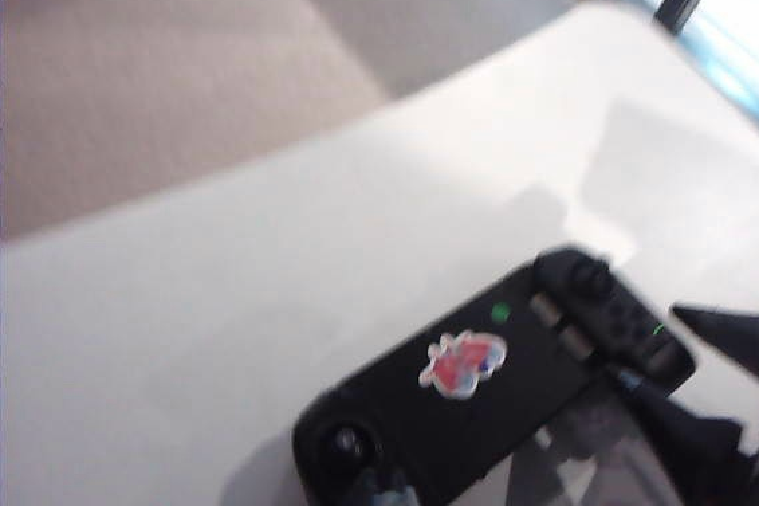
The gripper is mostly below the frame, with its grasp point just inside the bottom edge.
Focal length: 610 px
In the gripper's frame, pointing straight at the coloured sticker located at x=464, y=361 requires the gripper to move down.
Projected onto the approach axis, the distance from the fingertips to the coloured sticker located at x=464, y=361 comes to 19.5 cm.
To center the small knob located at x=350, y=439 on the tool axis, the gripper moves 3.4 cm to the left and 14.0 cm down.
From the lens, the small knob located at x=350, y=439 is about 28.9 cm away.
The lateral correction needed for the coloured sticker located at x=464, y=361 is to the right.
